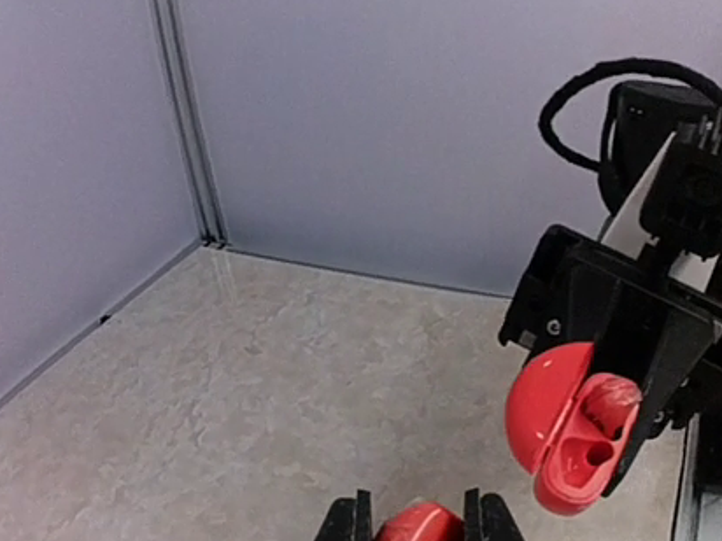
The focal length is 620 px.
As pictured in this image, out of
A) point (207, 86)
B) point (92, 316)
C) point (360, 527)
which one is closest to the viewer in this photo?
point (360, 527)

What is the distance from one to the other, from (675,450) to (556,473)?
0.398 meters

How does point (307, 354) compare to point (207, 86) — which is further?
point (207, 86)

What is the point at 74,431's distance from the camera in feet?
2.002

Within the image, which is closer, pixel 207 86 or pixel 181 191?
pixel 207 86

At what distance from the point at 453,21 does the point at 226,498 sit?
1.802 ft

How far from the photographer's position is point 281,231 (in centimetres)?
94.9

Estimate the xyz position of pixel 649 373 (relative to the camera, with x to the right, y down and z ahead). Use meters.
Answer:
(0.099, 0.037, 0.197)

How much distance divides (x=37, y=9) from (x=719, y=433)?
870 millimetres

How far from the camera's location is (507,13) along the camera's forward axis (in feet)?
2.037

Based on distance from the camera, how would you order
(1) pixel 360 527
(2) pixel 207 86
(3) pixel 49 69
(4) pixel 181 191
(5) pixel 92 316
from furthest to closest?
(4) pixel 181 191
(2) pixel 207 86
(5) pixel 92 316
(3) pixel 49 69
(1) pixel 360 527

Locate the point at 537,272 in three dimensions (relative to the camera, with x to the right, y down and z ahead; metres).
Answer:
(0.074, 0.001, 0.255)

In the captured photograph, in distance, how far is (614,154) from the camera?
0.303m

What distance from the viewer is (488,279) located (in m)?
0.814

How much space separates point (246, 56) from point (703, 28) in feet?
1.921

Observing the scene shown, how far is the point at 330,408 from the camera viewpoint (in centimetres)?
60.5

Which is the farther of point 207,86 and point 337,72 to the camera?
point 207,86

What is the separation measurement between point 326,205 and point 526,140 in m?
0.312

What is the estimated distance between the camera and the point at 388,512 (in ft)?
1.604

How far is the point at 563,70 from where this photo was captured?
627mm

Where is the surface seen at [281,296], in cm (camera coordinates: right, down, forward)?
(-10.2, 3.4, 79.2)

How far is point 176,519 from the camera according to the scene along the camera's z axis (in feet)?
1.654

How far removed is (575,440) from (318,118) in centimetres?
69.6
